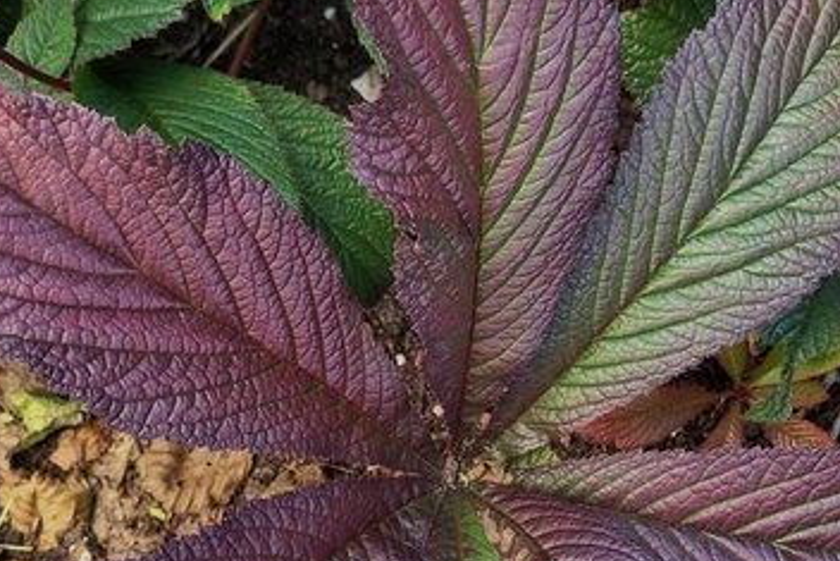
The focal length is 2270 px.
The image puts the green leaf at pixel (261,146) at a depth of 779 millimetres.
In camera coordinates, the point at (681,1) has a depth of 769 millimetres.
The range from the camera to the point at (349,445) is 682 millimetres.
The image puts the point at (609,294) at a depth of 687 millimetres.
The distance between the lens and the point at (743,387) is 816 millimetres.
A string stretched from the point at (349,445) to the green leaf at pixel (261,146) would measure 143 millimetres.
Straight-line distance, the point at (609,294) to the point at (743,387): 144 millimetres.
